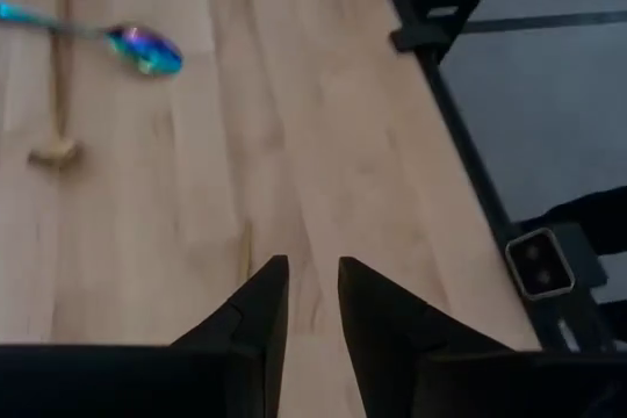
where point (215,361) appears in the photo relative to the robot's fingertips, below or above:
below
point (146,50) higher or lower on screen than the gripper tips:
higher
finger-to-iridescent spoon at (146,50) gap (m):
0.31
